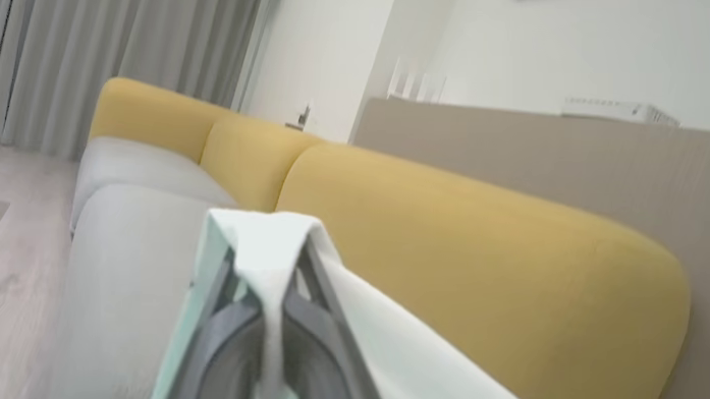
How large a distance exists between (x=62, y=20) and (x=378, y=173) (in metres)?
2.841

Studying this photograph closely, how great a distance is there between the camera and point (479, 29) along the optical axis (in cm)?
198.5

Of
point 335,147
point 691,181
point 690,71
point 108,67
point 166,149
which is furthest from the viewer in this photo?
point 108,67

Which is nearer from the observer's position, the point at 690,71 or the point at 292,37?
the point at 690,71

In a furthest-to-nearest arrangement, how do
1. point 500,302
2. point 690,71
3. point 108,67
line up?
point 108,67
point 690,71
point 500,302

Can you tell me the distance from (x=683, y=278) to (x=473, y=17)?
1429 mm

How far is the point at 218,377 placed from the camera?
0.213ft

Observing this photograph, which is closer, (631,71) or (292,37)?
(631,71)

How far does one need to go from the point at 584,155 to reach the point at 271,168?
3.311ft

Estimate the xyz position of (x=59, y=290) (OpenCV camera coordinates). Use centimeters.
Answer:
(-87.2, 27.3, 135.4)

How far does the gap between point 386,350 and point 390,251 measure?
3.309 ft

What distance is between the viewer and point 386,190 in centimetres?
120.9

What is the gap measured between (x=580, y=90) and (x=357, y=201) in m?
0.774

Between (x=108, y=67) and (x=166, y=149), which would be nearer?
(x=166, y=149)

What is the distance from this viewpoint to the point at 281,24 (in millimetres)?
3098

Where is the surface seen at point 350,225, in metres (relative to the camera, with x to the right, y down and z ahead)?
(-0.013, 0.066, 1.284)

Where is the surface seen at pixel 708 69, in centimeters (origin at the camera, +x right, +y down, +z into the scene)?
(82.7, -30.7, 129.5)

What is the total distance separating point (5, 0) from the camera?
2801 millimetres

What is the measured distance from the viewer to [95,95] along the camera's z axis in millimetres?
3200

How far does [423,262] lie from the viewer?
1.022m

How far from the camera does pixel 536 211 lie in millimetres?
915

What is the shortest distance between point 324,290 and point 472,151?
142.6 cm

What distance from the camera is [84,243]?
103.1 centimetres
